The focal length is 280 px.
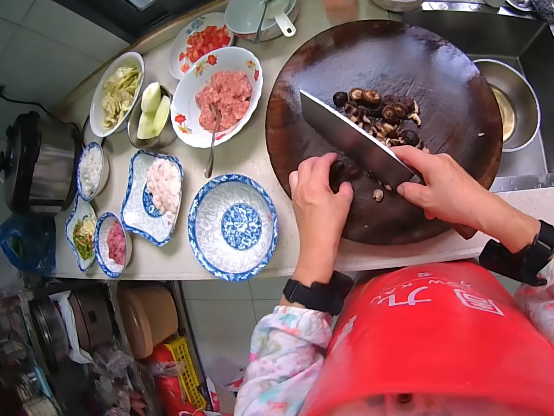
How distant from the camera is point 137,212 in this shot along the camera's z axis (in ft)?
1.98

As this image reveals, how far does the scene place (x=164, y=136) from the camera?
1.916 feet

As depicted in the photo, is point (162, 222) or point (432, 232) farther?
point (162, 222)

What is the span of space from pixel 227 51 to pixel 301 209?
1.168 feet

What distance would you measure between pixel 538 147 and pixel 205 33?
33.92 inches

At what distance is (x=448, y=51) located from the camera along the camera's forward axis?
0.37 m

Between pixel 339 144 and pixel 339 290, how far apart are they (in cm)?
20.7

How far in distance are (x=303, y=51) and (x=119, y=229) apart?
556 mm

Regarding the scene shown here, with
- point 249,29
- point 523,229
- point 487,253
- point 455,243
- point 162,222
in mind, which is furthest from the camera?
point 162,222

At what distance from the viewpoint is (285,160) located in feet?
1.47

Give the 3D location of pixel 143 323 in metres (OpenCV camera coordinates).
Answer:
(-0.696, 0.544, 1.218)

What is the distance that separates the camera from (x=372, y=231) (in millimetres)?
408

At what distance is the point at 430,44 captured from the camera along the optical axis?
379 millimetres

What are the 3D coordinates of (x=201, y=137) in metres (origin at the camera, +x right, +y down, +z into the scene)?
(-0.144, -0.128, 0.502)

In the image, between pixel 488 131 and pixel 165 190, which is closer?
pixel 488 131

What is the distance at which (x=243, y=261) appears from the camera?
49.1cm

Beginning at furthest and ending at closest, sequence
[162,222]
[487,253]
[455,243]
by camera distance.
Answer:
[162,222]
[455,243]
[487,253]

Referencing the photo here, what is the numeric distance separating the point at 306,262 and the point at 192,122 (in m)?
0.36

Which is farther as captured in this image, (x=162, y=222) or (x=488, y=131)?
(x=162, y=222)

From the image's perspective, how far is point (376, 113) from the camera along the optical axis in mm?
387

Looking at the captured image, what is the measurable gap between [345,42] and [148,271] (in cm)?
62.7

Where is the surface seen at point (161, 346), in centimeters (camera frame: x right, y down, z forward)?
(-67.0, 72.4, 132.8)

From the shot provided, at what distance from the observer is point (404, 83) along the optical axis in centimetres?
38.8
